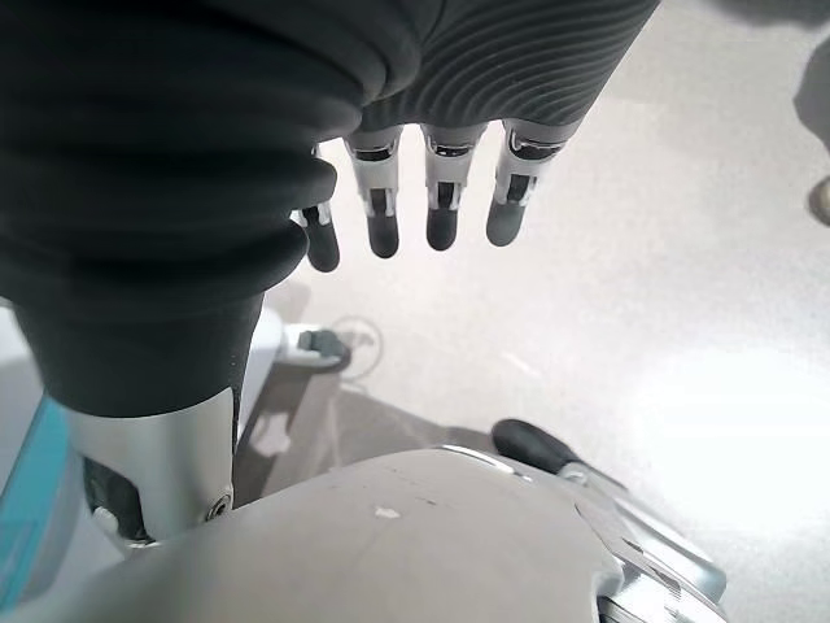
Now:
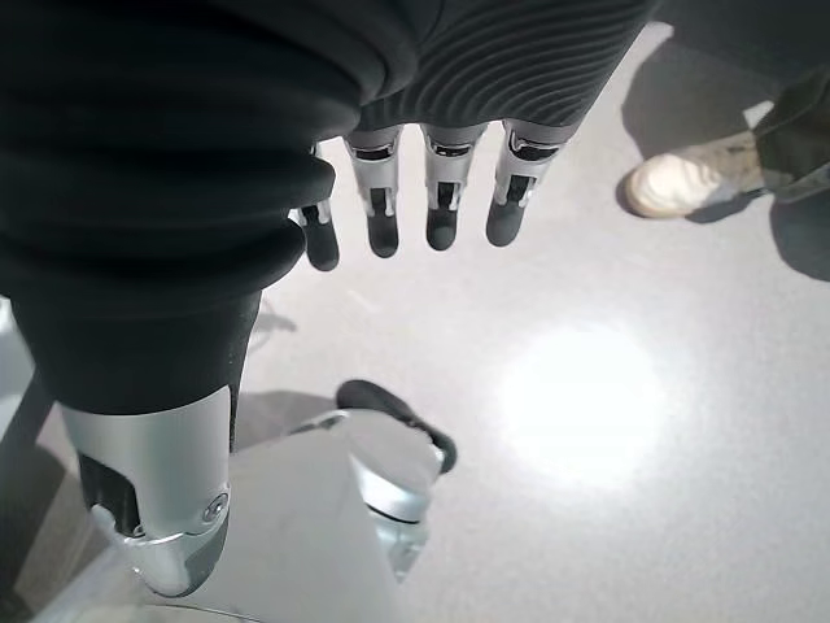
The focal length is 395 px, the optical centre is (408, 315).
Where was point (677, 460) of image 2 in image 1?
out of view
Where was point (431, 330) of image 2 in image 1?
[590, 367]
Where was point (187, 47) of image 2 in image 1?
on the gripper
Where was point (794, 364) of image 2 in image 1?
out of view
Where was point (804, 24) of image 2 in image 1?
out of view
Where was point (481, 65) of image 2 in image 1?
on the gripper
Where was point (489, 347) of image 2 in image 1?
[660, 385]
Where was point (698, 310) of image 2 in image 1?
out of view
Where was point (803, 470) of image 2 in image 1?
out of view
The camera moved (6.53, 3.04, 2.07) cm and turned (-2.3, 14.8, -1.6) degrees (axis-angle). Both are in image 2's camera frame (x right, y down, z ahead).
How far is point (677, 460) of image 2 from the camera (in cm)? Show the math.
In image 1: out of view, so can't triangulate
Depth by eye ≈ 51.8 cm
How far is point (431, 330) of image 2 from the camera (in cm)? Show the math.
In image 1: (590, 367)
Lens distortion: small
With the camera's turn undone = (590, 367) rotated by (2.3, -14.8, 1.6) degrees = (476, 351)
Shift in x = 476 - 431 = 45 px
Pixels from centre = 476 - 408 = 68 px
Depth = (focal length · move right - pixels from centre · move ahead) / shift = (395 · 6.53 - 68 · 2.07) / 45 = (2579.35 - 140.76) / 45 = 2438.59 / 45 = 54.2 cm
